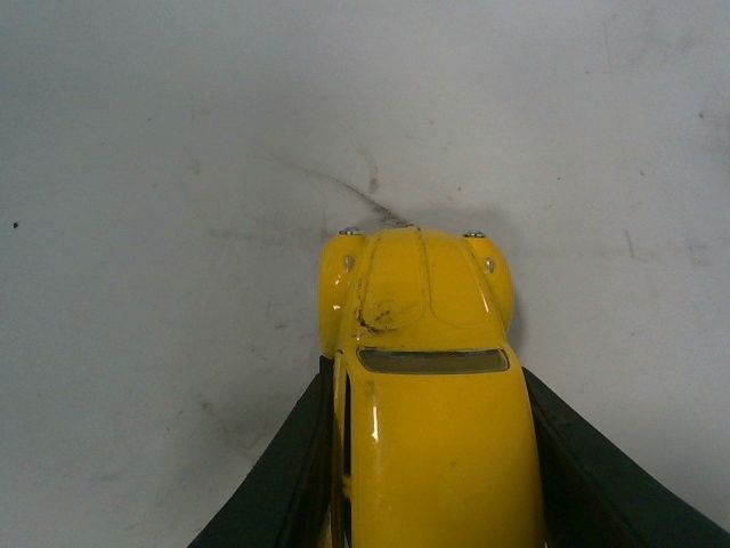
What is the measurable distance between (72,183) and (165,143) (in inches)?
1.16

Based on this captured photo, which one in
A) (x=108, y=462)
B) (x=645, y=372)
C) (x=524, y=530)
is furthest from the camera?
(x=645, y=372)

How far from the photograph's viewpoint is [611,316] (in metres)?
0.141

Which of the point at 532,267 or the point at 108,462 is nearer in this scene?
the point at 108,462

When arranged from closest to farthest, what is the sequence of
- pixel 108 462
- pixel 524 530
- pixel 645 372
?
pixel 524 530 < pixel 108 462 < pixel 645 372

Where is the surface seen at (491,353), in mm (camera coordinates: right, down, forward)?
(25, 15, 91)

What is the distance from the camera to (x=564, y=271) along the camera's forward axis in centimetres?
14.5

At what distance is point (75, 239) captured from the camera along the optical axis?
12.8 centimetres

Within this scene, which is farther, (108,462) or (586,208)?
(586,208)

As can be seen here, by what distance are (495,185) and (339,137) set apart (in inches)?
2.16

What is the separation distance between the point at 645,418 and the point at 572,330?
0.032 m

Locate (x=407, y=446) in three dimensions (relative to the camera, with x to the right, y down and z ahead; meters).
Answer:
(0.007, 0.028, 0.075)

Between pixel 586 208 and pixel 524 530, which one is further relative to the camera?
pixel 586 208

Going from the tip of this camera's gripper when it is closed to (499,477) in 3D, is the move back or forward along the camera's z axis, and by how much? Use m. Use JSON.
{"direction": "back", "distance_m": 0.026}

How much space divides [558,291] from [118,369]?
0.129 metres

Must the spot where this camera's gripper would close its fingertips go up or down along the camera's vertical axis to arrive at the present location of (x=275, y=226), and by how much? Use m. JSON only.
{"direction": "up", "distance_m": 0.038}

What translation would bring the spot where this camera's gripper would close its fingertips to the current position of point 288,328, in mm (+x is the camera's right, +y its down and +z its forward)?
(-30, -9, 27)

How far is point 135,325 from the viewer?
122mm

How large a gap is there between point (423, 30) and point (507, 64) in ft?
0.112

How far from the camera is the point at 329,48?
16.3cm

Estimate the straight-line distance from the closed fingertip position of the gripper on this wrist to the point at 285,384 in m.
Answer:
0.037

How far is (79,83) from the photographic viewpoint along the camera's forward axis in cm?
14.6

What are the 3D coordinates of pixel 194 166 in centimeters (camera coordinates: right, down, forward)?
(-5.3, -3.5, 14.1)

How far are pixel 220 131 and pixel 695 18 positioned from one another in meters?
0.199

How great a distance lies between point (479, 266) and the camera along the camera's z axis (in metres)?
0.105

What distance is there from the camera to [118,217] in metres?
0.132

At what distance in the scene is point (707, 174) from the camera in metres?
0.163
